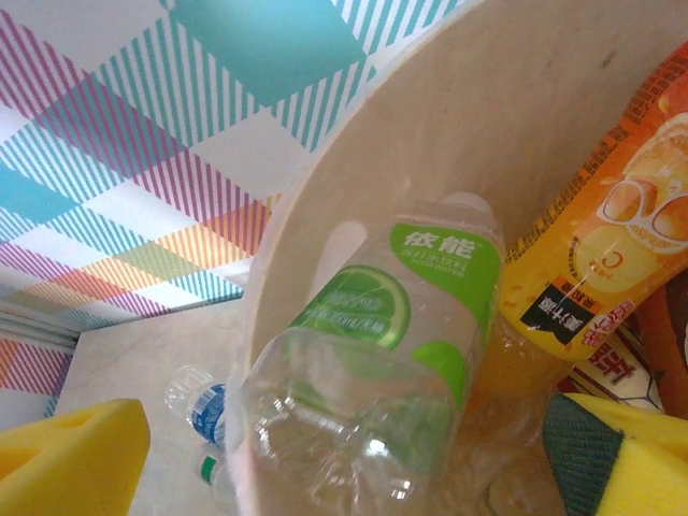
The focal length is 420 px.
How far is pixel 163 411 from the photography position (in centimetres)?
62.1

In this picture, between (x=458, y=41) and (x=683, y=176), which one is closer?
(x=683, y=176)

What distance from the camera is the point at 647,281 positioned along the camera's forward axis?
0.556ft

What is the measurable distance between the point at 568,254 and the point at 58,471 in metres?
0.18

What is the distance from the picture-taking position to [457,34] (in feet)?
0.56

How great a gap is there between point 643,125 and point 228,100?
255 millimetres

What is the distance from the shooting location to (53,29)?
0.866 ft

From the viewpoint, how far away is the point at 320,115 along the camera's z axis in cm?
31.8

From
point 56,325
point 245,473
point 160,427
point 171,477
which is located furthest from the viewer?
point 56,325

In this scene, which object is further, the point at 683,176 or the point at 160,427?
the point at 160,427

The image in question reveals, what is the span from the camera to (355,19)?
0.820 feet

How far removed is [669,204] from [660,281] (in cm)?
3.4

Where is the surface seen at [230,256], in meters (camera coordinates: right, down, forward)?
(-0.137, -0.004, 0.534)

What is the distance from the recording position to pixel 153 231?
0.49 metres

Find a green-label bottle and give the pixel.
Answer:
(398, 323)

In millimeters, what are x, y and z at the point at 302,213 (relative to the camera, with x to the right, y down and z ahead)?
(-15, -19, 178)

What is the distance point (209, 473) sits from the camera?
46.7cm

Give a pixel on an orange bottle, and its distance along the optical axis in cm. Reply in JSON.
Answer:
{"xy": [602, 257], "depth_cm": 17.1}

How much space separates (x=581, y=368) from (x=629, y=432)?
0.661ft
